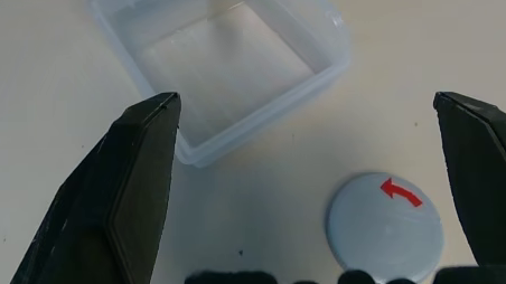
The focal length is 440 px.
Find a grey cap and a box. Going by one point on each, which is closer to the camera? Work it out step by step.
Grey cap: at (383, 227), depth ≈ 20.7 cm
Box: at (223, 44), depth ≈ 28.6 cm
Comparison: 20.7 < 28.6
Closer: grey cap
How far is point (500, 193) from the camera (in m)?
0.088
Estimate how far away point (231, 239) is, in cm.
21.0
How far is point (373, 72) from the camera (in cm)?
26.9
